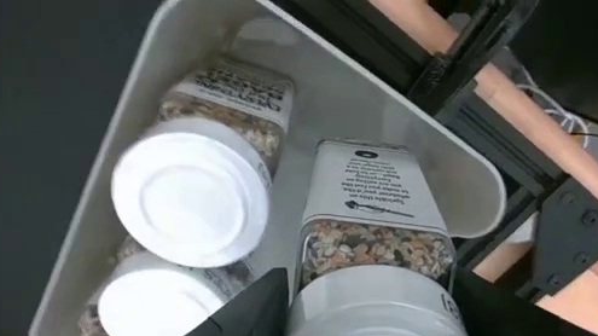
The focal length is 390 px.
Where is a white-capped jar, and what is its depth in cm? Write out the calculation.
Pixel: (195, 171)
Edge pixels: (133, 145), (270, 176)
Apparent size = sqrt((270 - 133)**2 + (176 - 145)**2) = 140 px
True size ~ 4.1 cm
Depth = focal length * true size / apparent size = 390 * 4.1 / 140 = 11.4 cm
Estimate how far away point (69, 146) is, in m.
0.22
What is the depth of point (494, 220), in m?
0.15
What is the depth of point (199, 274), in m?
0.14
